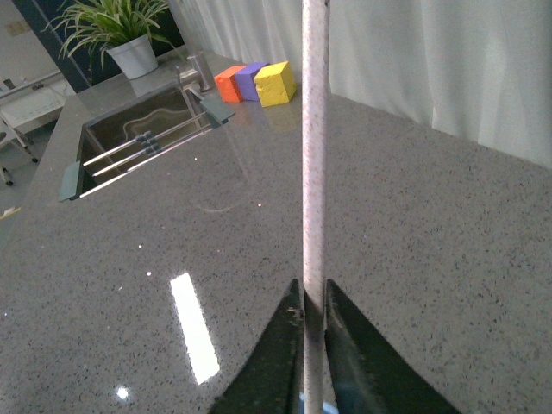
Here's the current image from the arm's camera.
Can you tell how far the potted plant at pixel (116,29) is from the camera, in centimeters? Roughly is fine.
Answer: 118 centimeters or so.
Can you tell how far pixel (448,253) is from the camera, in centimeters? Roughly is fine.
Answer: 29 centimeters or so.
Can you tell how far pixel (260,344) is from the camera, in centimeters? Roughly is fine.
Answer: 7 centimeters or so.
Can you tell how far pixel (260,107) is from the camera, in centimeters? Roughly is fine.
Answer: 69 centimeters or so.
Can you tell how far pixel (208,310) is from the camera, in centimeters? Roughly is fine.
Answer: 32 centimeters or so.
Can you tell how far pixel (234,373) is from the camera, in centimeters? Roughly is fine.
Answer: 26 centimeters or so.
